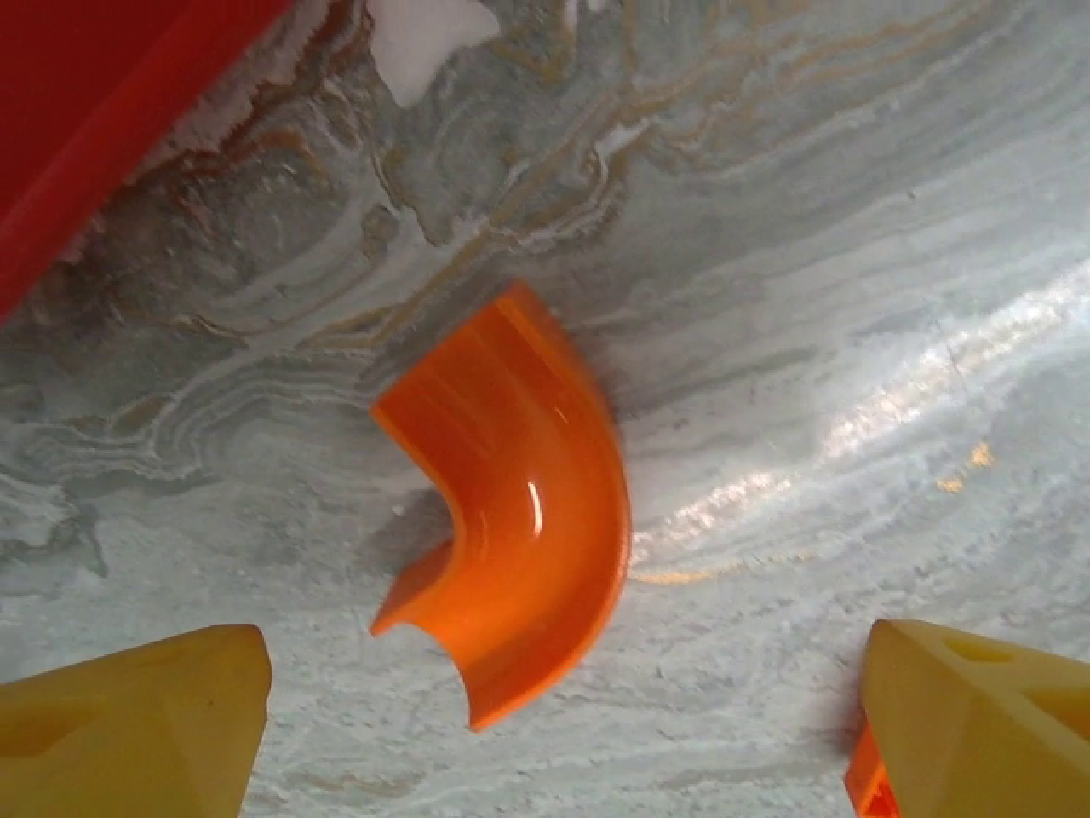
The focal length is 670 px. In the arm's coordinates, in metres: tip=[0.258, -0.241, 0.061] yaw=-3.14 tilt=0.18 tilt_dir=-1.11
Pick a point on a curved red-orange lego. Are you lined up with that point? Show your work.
Curved red-orange lego: pixel (520, 513)
Spot straight below the gripper: (576, 549)
Offset right in the image ≈ -0.011 m
Offset up in the image ≈ 0.007 m
Image right, in the arm's axes = (cos(yaw), sin(yaw)) = (cos(-3.14), sin(-3.14)) = (-1.000, -0.002)
Image up, in the arm's axes = (-sin(yaw), cos(yaw)) = (0.002, -1.000)
Move = offset right * image right + offset up * image up = -0.011 * (-1.000, -0.002) + 0.007 * (0.002, -1.000) = (0.011, -0.007) m
New position = tip + move = (0.258, -0.241) + (0.011, -0.007) = (0.269, -0.248) m
Distance to move = sqrt(0.011^2 + (-0.007)^2) = 0.013 m
Lined up (within 0.02 m)? 0.013 < 0.02, so yes
